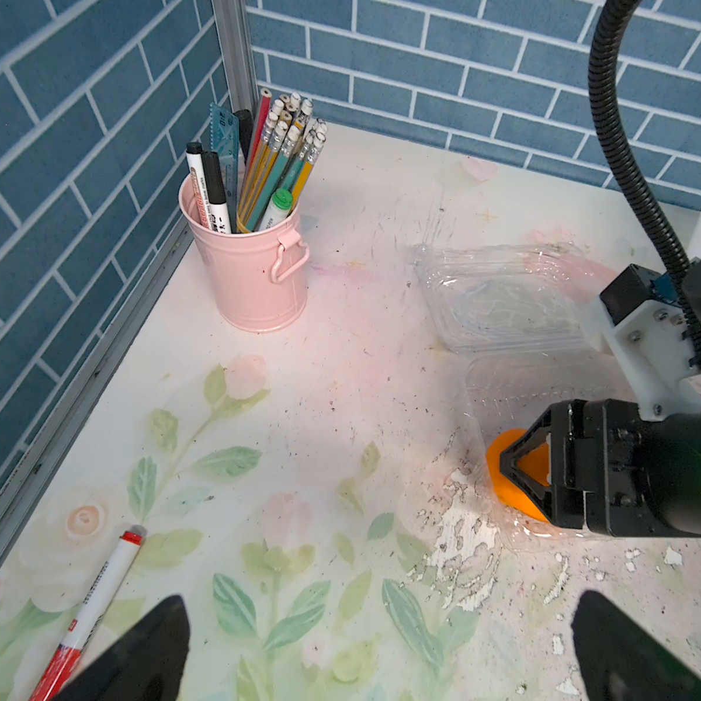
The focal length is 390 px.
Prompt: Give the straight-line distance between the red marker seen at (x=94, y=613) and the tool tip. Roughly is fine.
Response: Approx. 11 inches.

